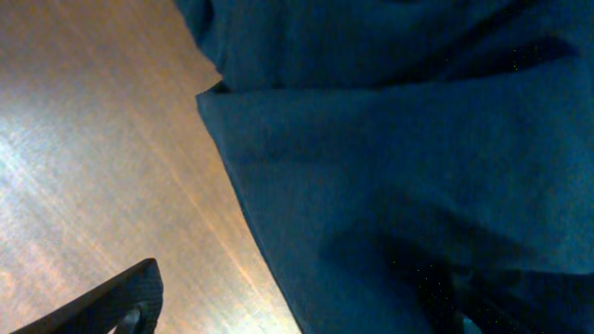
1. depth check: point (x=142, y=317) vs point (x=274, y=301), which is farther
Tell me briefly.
As for point (x=142, y=317) and point (x=274, y=301), the farther away is point (x=274, y=301).
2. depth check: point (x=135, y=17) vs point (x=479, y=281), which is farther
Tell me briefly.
As for point (x=135, y=17) and point (x=479, y=281), the farther away is point (x=135, y=17).
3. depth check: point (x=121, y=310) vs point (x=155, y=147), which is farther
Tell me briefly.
As for point (x=121, y=310) and point (x=155, y=147), the farther away is point (x=155, y=147).
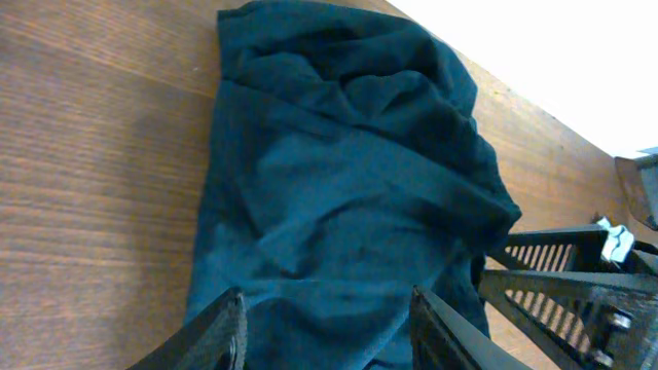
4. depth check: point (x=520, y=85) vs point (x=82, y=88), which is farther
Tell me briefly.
As for point (x=520, y=85) and point (x=82, y=88), the farther away is point (x=520, y=85).
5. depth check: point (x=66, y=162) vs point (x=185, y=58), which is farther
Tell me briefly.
As for point (x=66, y=162) and point (x=185, y=58), the farther away is point (x=185, y=58).
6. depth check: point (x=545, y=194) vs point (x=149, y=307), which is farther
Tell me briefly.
As for point (x=545, y=194) and point (x=149, y=307), the farther away is point (x=545, y=194).
